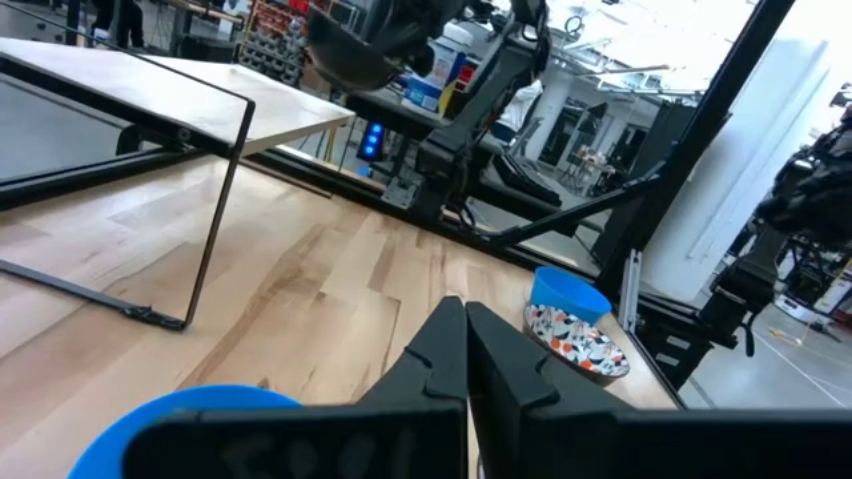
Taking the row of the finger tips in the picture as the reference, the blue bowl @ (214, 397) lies below it.
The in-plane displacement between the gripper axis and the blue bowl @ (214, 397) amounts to 13.3 cm left and 11.0 cm down.
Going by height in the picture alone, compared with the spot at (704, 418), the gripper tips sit higher.
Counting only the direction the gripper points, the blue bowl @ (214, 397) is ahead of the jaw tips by 10.2 cm.
